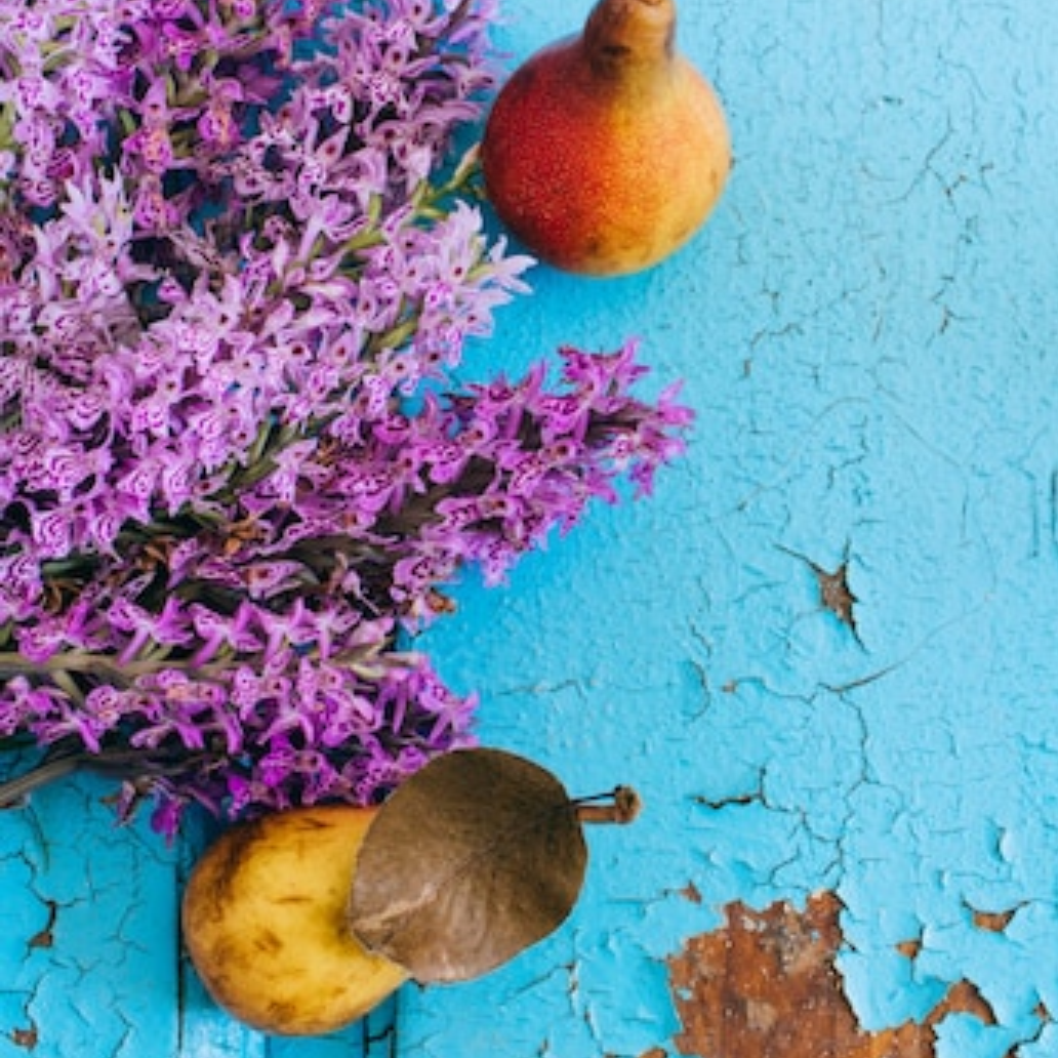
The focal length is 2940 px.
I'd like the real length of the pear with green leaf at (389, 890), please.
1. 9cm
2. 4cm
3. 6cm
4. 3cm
1
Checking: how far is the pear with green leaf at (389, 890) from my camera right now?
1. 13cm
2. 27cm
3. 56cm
3
